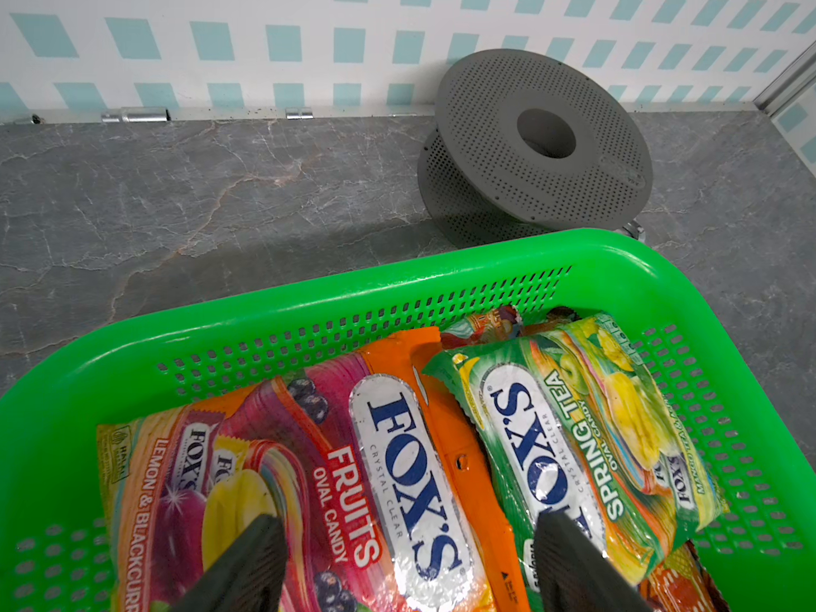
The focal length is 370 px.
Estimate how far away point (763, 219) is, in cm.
43.2
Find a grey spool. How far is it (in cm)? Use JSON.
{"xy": [546, 147], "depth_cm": 33.4}
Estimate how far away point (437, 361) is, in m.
0.195
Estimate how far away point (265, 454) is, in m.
0.164
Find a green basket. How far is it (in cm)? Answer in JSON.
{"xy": [17, 570], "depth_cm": 13.8}
